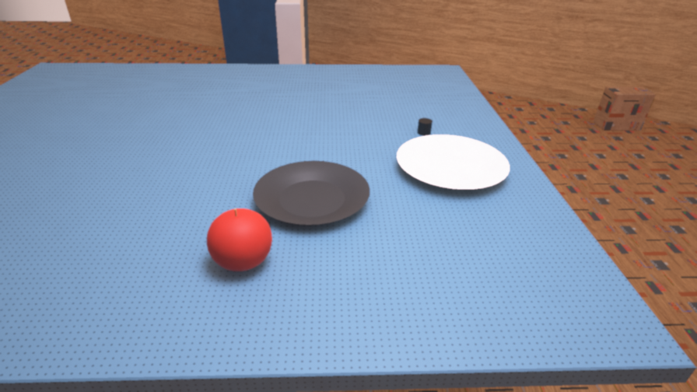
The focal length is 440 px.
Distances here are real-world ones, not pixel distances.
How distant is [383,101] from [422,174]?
1.153ft

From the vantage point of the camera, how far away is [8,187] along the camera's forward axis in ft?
2.35

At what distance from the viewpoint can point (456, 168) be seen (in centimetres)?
78.4

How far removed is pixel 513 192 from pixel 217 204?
47.9cm

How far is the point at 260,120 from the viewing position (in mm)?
950

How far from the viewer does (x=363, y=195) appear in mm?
683

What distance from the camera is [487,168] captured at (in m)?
0.78

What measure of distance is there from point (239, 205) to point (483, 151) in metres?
0.45

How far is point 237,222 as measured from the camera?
0.53 meters

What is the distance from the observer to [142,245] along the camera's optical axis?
60.3 centimetres

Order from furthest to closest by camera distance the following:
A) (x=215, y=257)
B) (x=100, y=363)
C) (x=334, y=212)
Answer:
(x=334, y=212)
(x=215, y=257)
(x=100, y=363)

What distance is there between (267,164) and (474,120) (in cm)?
46.8

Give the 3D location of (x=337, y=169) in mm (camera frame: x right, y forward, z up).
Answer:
(-19, 749, 44)

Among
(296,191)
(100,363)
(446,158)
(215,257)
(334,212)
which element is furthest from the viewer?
(446,158)

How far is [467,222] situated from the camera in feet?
2.16

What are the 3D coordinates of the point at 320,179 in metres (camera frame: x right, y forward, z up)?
(-0.046, 0.743, 0.028)

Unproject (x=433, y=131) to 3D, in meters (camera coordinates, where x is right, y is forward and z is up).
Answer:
(0.177, 0.916, 0.133)

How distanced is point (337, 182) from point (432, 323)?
30.8 cm

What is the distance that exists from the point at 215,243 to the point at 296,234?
0.13 metres

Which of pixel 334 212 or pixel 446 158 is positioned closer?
pixel 334 212

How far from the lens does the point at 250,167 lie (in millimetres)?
782

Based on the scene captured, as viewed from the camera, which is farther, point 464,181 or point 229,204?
point 464,181
